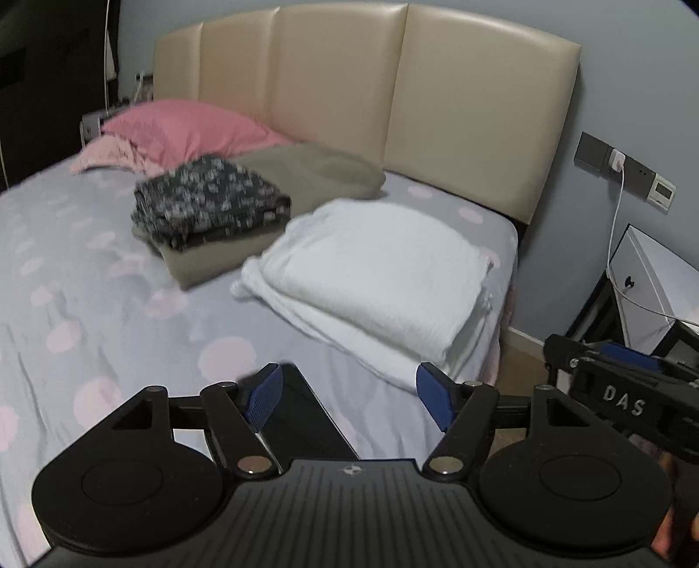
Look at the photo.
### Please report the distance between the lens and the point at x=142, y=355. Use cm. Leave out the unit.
31.1

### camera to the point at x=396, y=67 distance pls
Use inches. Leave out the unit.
28.5

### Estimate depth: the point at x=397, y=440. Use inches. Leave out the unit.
11.3

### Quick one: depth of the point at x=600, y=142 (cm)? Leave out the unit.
60.1

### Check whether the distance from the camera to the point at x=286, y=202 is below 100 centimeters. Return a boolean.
true

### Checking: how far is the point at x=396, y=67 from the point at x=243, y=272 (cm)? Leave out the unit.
70.6

